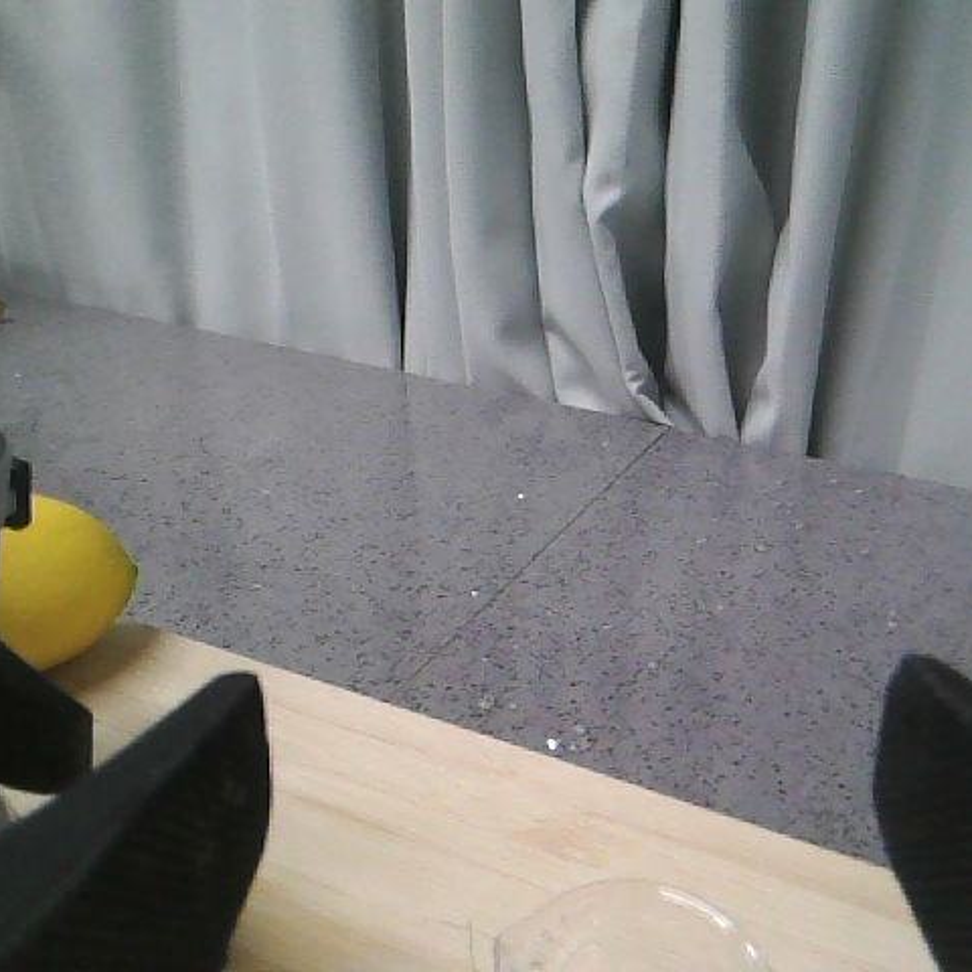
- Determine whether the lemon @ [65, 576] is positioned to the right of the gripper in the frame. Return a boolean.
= false
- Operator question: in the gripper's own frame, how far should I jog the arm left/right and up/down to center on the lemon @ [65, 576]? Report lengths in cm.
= 16.3 to the left and 7.4 down
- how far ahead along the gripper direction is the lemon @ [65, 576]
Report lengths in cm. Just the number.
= 19.0
